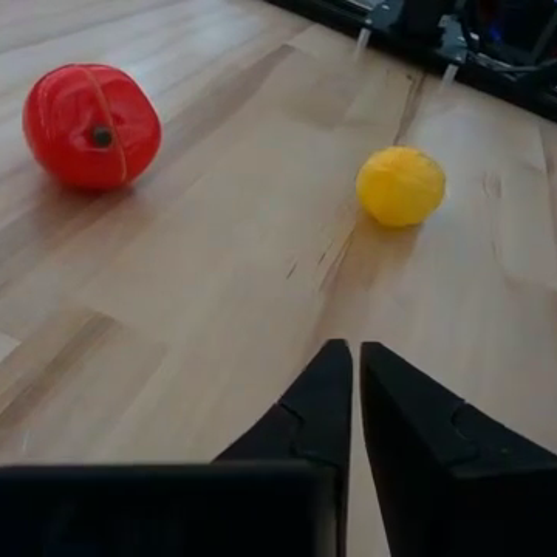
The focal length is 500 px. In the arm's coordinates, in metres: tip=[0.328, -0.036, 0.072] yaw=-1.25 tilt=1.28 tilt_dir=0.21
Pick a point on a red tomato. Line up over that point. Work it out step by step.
Red tomato: at (90, 126)
Going straight down, the gripper lands at: (258, 532)
Error right in the image ≈ -0.101 m
Error up in the image ≈ 0.140 m
Image right, in the arm's axes = (cos(yaw), sin(yaw)) = (cos(-1.25), sin(-1.25)) = (0.315, -0.949)
Image up, in the arm's axes = (-sin(yaw), cos(yaw)) = (0.949, 0.315)
Move = error right × image right + error up × image up = -0.101 × (0.315, -0.949) + 0.140 × (0.949, 0.315) = (0.101, 0.140) m
Goal = tip + move = (0.328, -0.036) + (0.101, 0.140) = (0.429, 0.104) m
Distance to move = √(0.101² + 0.140²) = 0.173 m
Lined up before moving (within 0.02 m)? 0.173 ≥ 0.02, so no
